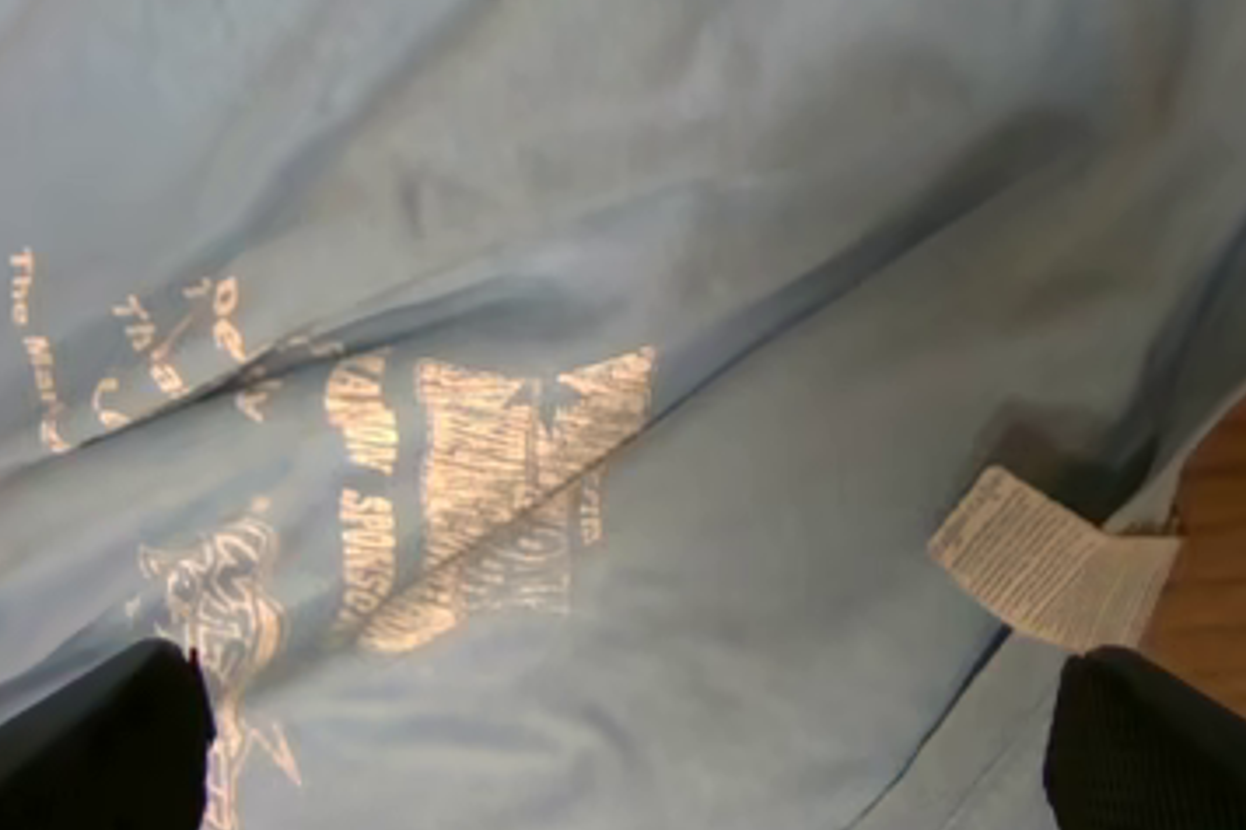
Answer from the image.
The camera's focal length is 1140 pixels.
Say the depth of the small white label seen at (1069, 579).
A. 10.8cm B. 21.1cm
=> B. 21.1cm
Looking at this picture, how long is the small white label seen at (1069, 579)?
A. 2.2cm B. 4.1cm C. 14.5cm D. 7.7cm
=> B. 4.1cm
